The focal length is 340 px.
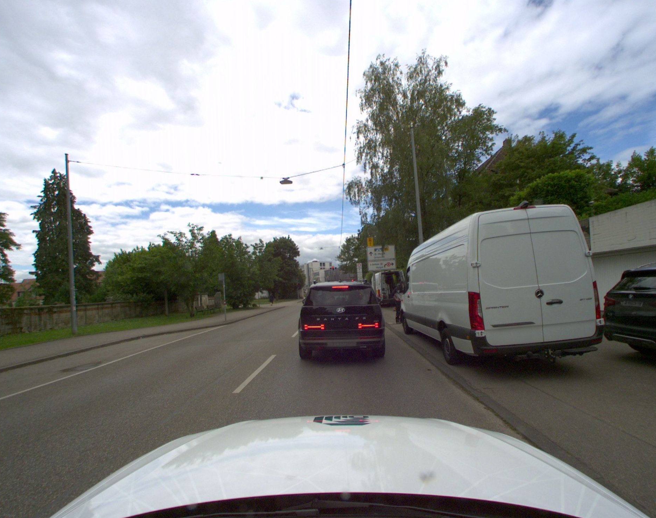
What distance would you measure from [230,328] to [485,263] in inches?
552

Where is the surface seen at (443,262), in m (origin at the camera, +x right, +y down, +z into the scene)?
(2.21, 0.08, 6.43)

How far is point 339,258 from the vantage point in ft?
212

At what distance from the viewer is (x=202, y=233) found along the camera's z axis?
79.6ft

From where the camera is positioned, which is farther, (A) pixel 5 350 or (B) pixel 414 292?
(A) pixel 5 350

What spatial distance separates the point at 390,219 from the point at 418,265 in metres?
13.7

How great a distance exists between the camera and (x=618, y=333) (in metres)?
5.40

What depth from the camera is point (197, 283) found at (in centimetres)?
2332

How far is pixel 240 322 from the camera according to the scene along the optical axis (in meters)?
20.4

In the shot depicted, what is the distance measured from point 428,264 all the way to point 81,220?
56.7 meters

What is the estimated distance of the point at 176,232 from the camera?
23.1 meters

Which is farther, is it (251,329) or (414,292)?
(251,329)

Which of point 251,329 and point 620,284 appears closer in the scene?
point 620,284

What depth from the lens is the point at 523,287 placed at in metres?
4.94

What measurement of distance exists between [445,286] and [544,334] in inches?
70.5

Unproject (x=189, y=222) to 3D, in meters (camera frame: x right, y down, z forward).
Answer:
(-9.37, -2.39, 23.57)

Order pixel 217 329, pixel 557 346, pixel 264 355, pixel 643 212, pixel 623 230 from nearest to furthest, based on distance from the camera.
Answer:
pixel 557 346, pixel 264 355, pixel 643 212, pixel 623 230, pixel 217 329

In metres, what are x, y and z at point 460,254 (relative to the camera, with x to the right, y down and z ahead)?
(2.18, -0.05, 5.49)

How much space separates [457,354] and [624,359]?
2.67 metres

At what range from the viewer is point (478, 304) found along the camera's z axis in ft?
16.5

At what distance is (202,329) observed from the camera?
55.8 feet

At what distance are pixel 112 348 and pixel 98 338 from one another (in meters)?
3.09

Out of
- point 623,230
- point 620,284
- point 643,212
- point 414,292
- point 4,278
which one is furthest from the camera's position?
point 4,278
